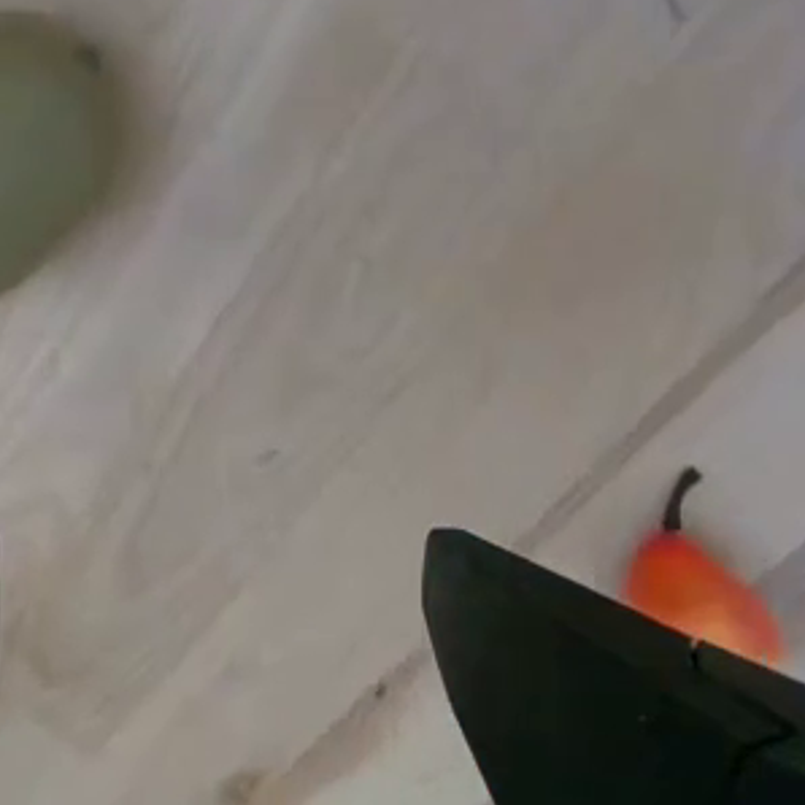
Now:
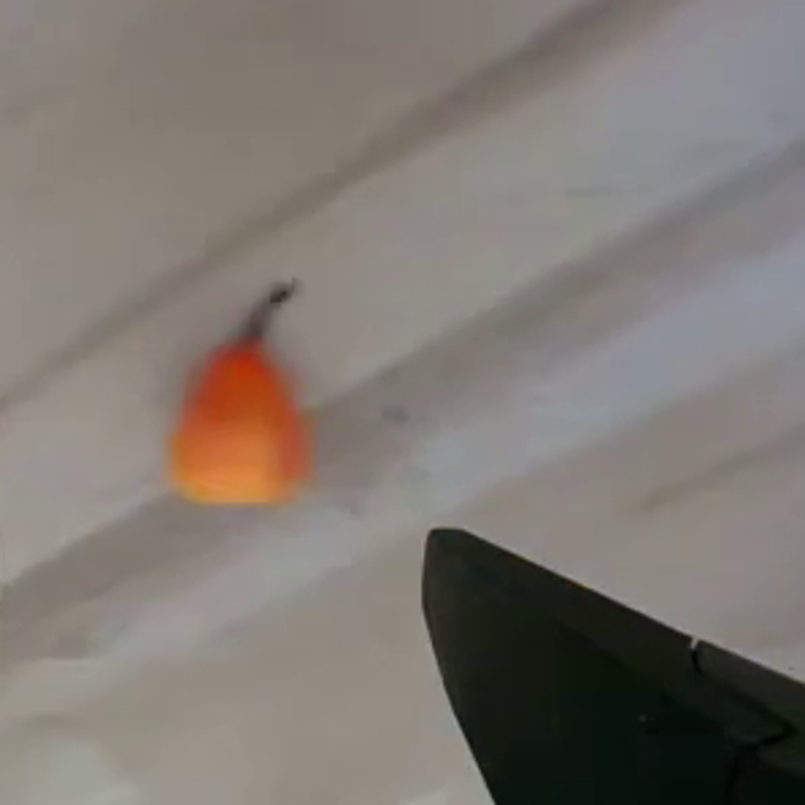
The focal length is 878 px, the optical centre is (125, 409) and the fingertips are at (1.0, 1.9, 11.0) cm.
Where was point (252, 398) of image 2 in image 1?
[697, 581]
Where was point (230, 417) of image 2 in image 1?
[680, 607]
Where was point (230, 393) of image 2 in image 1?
[670, 582]
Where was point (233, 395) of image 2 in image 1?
[674, 585]
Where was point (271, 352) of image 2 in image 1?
[697, 534]
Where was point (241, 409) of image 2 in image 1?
[688, 597]
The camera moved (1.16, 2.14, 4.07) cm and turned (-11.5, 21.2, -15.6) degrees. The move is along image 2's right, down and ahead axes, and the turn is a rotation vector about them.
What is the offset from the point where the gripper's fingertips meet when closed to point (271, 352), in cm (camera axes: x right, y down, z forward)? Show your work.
In image 1: (697, 534)
Lens distortion: small
Corrected for the turn = (697, 534) rotated by (11.5, -21.2, 15.6) degrees = (284, 438)
Parallax in y = 438 - 352 = 86 px
Pixels from centre = 438 - 409 = 29 px
Depth = (focal length * move down - pixels from centre * move ahead) / parallax = (878 * 2.14 - 29 * 4.07) / 86 = (1878.92 - 118.03) / 86 = 1760.89 / 86 = 20.5 cm
Right of the camera = (x - centre x) * depth / focal length = (271 - 125) * 20.5 / 878 = 3.4 cm
Down from the camera = (y - centre y) * depth / focal length = (352 - 409) * 20.5 / 878 = -1.3 cm
From the fingertips = (right, down, depth) - fingertips = (3.4, -1.3, 20.5) - (1.0, 1.9, 11.0) = (2.4, -3.2, 9.5) cm
Between the fingers? no
